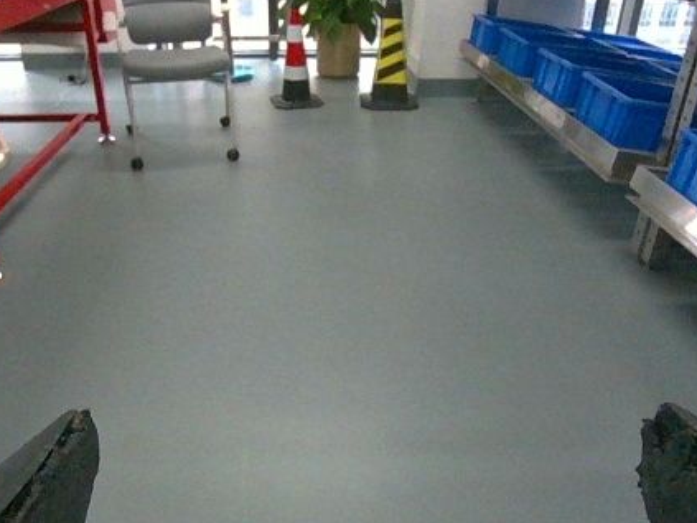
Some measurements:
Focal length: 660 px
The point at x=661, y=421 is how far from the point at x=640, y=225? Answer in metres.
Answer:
roughly 2.417 m
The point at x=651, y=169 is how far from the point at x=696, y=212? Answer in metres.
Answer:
roughly 0.314 m
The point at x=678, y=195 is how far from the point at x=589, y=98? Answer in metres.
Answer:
roughly 0.704 m
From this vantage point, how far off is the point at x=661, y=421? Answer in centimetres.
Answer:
roughly 10.5 cm
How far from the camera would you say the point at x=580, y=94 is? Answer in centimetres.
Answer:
roughly 253.0 cm
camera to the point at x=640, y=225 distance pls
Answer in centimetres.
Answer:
roughly 232.4 cm
